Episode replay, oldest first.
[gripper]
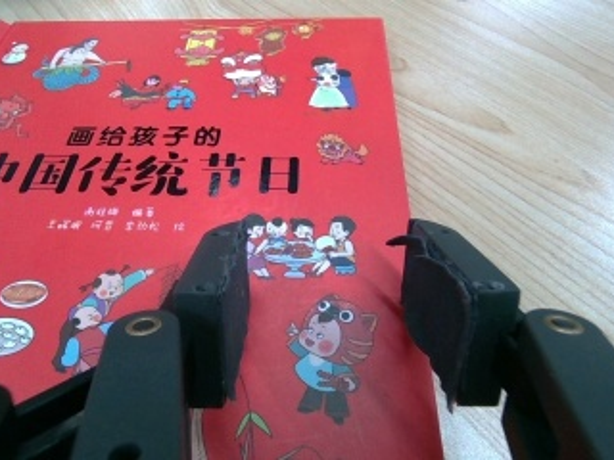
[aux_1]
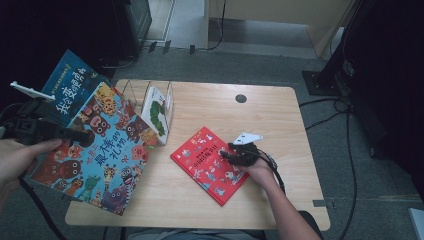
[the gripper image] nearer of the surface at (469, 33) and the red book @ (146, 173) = red book @ (146, 173)
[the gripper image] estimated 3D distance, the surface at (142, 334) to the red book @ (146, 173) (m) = 0.084
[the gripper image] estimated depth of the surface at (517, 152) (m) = 0.154
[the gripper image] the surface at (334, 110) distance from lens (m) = 0.150
